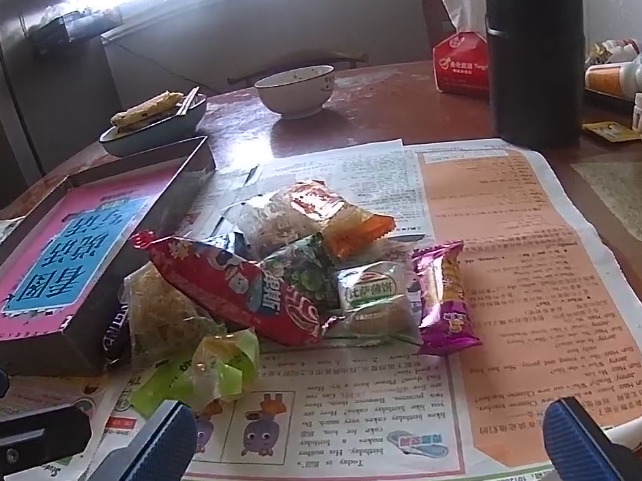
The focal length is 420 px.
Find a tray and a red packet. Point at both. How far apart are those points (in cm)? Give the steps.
Tray: at (37, 308), depth ~ 26.8 cm
Red packet: at (224, 282), depth ~ 19.7 cm
Difference across the image ~ 20.9 cm
Depth difference = 26.8 - 19.7 = 7.1 cm
Distance = sqrt(difference across the image**2 + depth difference**2) = sqrt(20.9**2 + 7.1**2) = 22.1 cm
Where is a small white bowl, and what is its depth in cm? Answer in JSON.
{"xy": [299, 92], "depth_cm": 50.7}
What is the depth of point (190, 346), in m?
0.214
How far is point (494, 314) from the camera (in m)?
0.221
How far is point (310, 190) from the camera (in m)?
0.309
